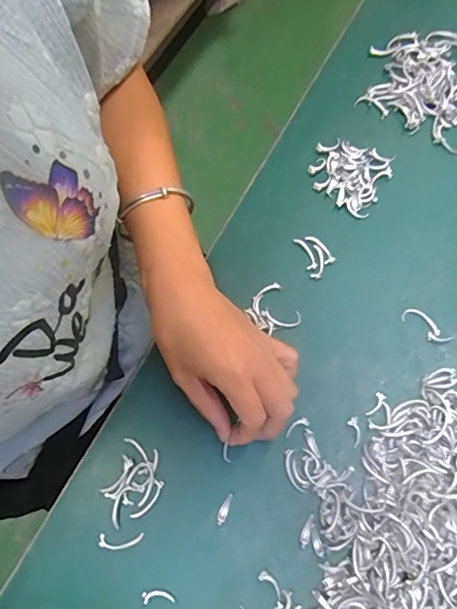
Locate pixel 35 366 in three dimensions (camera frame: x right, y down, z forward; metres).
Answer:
(-0.108, 0.035, 0.267)

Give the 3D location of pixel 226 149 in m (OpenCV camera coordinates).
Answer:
(-0.006, -0.442, 1.352)

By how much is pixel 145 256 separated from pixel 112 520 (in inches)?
7.30

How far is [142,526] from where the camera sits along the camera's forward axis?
0.327m

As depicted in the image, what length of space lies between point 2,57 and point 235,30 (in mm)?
1389

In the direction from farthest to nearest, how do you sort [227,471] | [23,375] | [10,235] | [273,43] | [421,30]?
[273,43] > [421,30] > [227,471] > [23,375] > [10,235]

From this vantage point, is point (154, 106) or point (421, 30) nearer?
point (154, 106)

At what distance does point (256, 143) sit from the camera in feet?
4.294

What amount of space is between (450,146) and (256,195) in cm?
17.9

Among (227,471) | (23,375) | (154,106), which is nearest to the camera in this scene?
(23,375)

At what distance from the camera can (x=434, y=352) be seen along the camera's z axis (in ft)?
1.188

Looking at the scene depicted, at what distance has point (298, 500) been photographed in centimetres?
33.2

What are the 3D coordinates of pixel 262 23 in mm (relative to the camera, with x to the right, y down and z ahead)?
(100, -825, 1392)

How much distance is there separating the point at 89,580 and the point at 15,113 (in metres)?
0.291

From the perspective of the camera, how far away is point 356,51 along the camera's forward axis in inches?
17.80

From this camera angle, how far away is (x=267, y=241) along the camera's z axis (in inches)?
15.57

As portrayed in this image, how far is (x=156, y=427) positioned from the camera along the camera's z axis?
350 millimetres

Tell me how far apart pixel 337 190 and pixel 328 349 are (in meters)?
0.139

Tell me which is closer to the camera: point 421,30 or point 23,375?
point 23,375

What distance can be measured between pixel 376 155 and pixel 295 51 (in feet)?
3.678

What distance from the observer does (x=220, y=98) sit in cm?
137.9

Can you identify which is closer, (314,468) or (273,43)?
(314,468)

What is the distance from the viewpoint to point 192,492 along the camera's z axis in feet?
1.099
